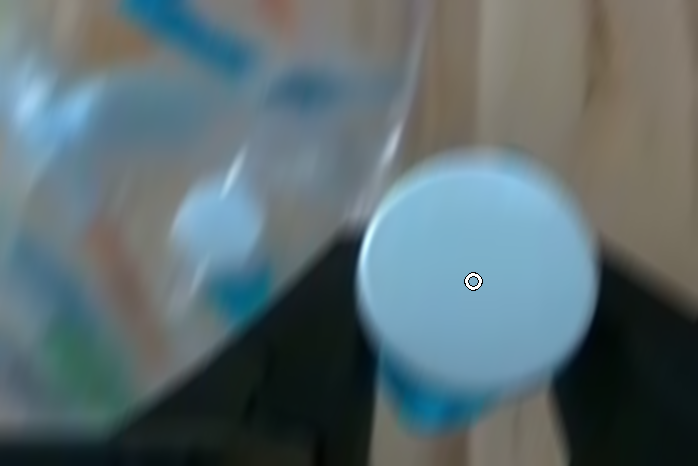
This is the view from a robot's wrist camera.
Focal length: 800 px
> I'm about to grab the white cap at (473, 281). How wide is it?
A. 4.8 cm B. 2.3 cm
B. 2.3 cm
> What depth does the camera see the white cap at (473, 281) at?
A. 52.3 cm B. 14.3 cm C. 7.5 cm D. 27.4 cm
C. 7.5 cm
